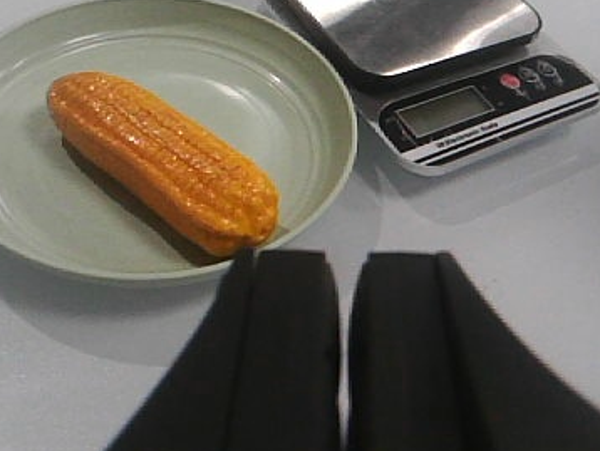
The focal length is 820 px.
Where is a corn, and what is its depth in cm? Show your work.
Pixel: (201, 185)
Edges: (135, 195), (190, 117)
Size in the image = √((190 - 135)² + (195 - 117)²) = 95 px
Real size ≈ 4.3 cm
Distance from the camera = focal length × real size / size in the image = 820 × 4.3 / 95 = 37.1 cm
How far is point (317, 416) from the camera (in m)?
0.081
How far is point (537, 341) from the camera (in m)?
0.376
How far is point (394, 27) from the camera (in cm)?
47.0
